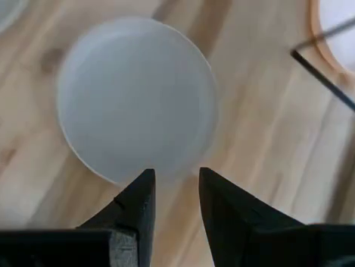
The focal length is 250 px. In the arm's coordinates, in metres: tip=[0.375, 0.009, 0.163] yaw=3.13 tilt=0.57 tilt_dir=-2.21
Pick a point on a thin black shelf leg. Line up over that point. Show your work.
Thin black shelf leg: pixel (329, 79)
Spot straight below the gripper: (110, 168)
Gap right in the picture ≈ 0.355 m
Gap up in the picture ≈ 0.142 m
Picture right, in the arm's axes = (cos(yaw), sin(yaw)) = (cos(3.13), sin(3.13)) = (-1.000, 0.012)
Picture up, in the arm's axes = (-sin(yaw), cos(yaw)) = (-0.012, -1.000)
Move = gap right × picture right + gap up × picture up = 0.355 × (-1.000, 0.012) + 0.142 × (-0.012, -1.000) = (-0.357, -0.138) m
Goal = tip + move = (0.375, 0.009) + (-0.357, -0.138) = (0.018, -0.129) m
Length of the move = √((-0.357)² + (-0.138)²) = 0.383 m
Lined up before the move (within 0.02 m)? 0.383 ≥ 0.02, so no
